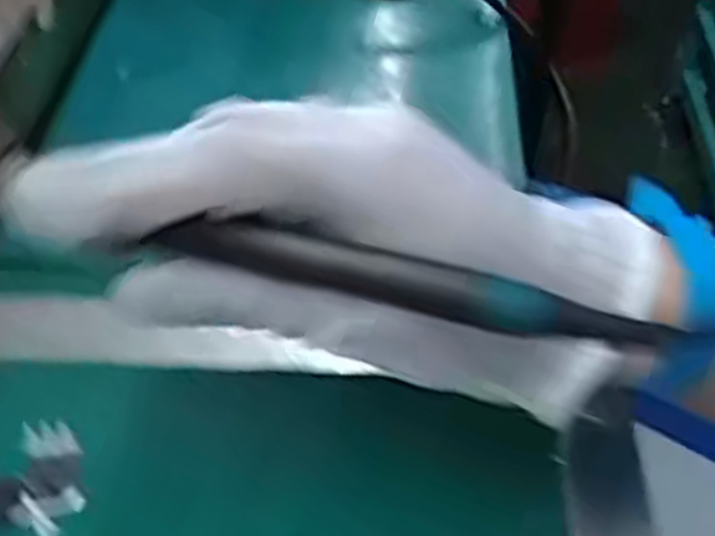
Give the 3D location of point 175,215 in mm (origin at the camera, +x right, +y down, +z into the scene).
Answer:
(-45, -13, 242)

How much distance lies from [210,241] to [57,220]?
38mm

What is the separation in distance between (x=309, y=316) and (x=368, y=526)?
0.237 ft

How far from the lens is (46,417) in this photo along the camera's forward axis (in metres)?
0.323

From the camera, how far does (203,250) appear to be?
0.251m

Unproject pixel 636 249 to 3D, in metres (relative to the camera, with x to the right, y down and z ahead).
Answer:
(0.081, -0.005, 0.288)

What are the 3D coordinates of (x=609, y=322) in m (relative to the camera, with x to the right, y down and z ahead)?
(0.063, 0.014, 0.247)

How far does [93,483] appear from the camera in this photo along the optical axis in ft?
1.011

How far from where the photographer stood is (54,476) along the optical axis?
309 millimetres

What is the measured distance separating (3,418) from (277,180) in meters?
0.145

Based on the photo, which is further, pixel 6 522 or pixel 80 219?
pixel 6 522

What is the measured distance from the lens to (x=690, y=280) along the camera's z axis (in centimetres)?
28.2

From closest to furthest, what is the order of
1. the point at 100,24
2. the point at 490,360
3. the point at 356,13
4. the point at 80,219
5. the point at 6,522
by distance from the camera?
the point at 80,219
the point at 490,360
the point at 6,522
the point at 100,24
the point at 356,13

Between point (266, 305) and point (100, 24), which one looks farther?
point (100, 24)

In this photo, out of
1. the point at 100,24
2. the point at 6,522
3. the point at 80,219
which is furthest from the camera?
the point at 100,24

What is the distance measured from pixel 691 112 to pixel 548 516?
1.642 m

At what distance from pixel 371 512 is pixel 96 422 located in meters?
0.096

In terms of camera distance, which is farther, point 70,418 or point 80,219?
point 70,418

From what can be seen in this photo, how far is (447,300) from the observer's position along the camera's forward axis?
9.73 inches

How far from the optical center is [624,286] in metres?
0.274

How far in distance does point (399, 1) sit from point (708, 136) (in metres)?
1.294

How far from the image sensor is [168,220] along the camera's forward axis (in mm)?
242

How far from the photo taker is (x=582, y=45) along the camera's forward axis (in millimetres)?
1849
